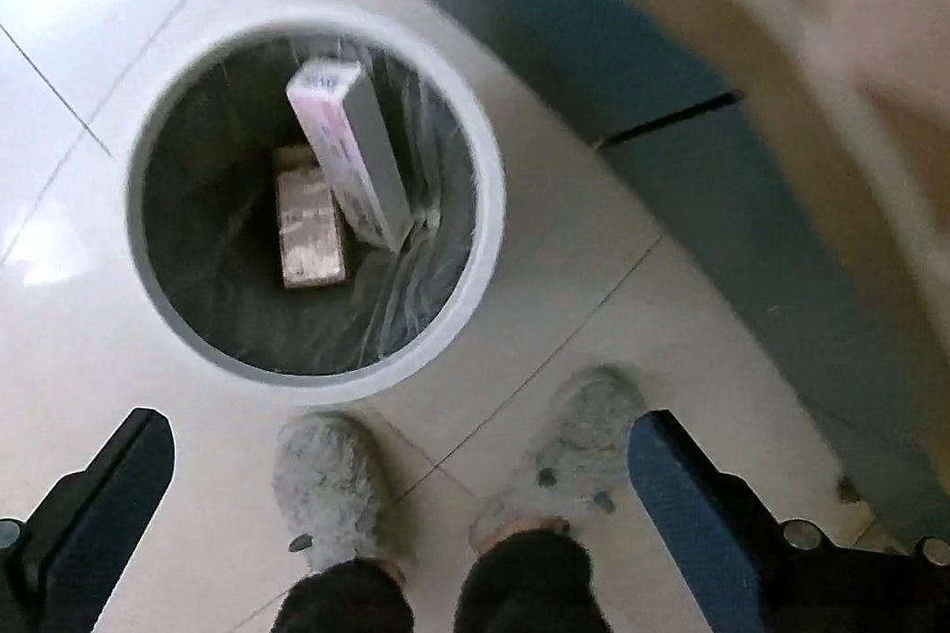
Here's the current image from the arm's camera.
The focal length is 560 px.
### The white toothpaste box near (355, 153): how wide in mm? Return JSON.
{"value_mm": 56}

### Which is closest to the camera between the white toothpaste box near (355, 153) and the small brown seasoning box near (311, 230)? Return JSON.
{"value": "white toothpaste box"}

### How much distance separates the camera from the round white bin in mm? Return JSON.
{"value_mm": 306}

